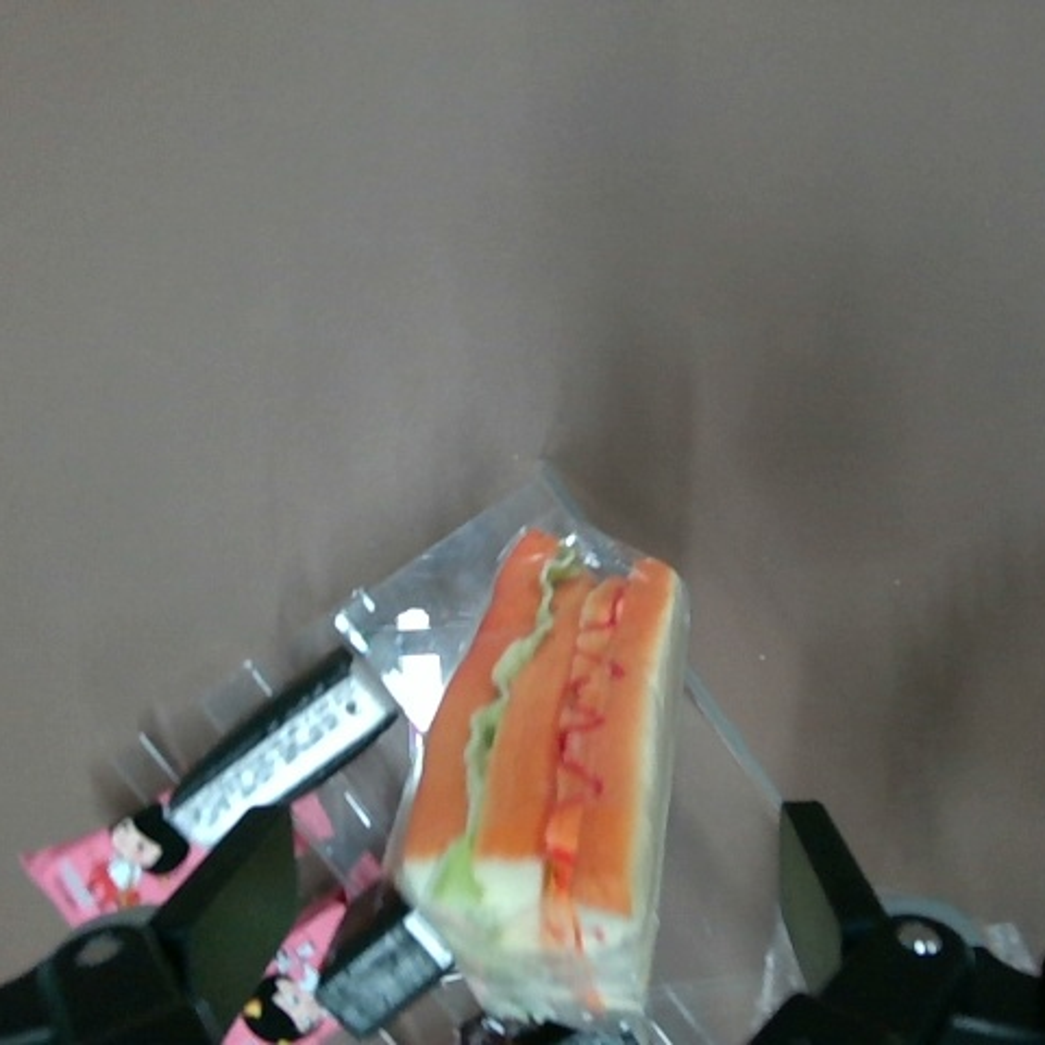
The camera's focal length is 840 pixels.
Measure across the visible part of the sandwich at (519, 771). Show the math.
Physical size ≈ 4.9 cm
Edges: (424, 761), (666, 787)
Size in pixels = √((666 - 424)² + (787 - 761)²) = 243 px
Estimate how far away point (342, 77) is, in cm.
37.4
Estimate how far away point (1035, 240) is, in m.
0.39
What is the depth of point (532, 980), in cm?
16.2
